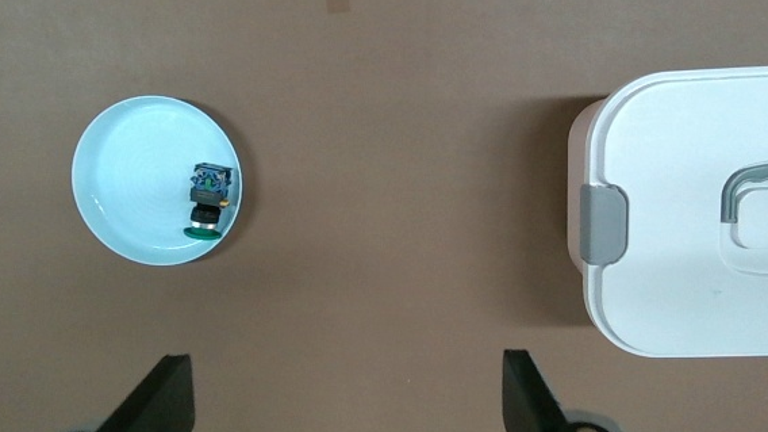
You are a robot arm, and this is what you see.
Operator: Tell me if the plate would slide into a 10 centimetres opening without touching the sides.
Robot: No.
Operator: How much distance separates the camera from the switch (centimetres)? Round it.
Robot: Estimated at 54 centimetres.
Operator: Next: the plate or the box, which is closer to the camera?
Robot: The box is in front.
